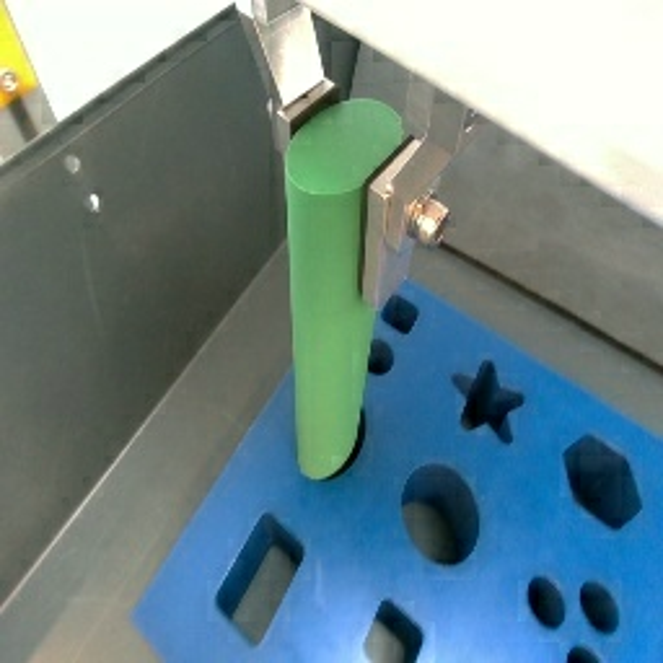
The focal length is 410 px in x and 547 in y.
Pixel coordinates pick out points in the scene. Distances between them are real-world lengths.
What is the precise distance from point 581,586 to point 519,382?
0.09 meters

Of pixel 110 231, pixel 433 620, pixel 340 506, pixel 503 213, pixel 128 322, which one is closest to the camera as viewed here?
pixel 433 620

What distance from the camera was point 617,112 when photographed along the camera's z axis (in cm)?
6.3

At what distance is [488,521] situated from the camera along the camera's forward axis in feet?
0.72

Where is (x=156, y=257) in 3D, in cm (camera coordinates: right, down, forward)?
(-11.6, -3.8, 28.0)

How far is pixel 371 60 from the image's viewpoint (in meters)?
0.39

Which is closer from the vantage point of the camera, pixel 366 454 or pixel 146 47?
pixel 366 454

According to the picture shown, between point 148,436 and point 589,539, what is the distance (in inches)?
11.12

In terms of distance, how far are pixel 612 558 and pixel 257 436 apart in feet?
0.65

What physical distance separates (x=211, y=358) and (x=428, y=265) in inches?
8.06

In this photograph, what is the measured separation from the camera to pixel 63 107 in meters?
0.26

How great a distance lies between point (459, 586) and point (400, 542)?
3.3 centimetres

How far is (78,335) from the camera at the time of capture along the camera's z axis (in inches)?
9.74

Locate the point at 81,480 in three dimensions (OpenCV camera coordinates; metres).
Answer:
(-0.161, 0.074, 0.266)

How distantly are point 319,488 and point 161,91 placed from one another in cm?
21.1

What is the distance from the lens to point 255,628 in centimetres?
23.6

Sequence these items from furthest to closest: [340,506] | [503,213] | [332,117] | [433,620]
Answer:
[503,213]
[340,506]
[433,620]
[332,117]

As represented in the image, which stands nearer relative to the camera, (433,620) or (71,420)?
(433,620)

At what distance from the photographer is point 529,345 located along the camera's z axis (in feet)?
1.10

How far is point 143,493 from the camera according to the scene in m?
0.27

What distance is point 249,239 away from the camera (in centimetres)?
35.1

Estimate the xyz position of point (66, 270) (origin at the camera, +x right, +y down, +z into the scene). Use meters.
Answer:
(-0.151, -0.027, 0.234)
